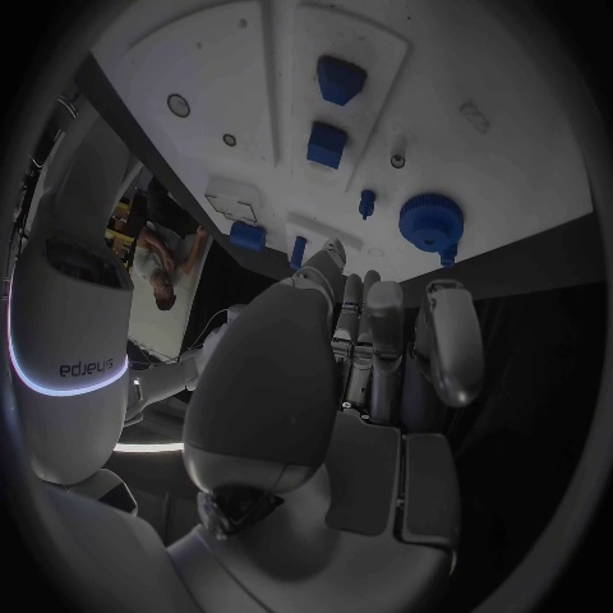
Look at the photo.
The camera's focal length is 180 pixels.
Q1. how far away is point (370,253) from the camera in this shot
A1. 0.259 m

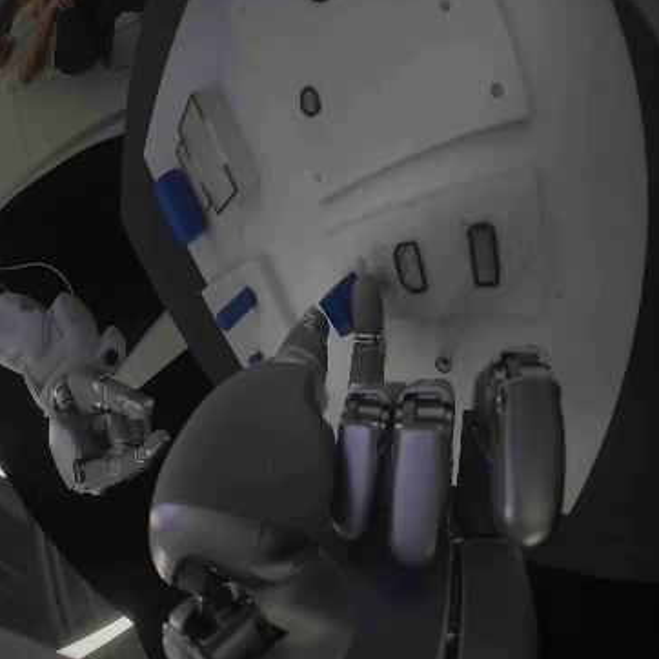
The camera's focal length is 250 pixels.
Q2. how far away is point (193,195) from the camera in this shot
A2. 0.213 m

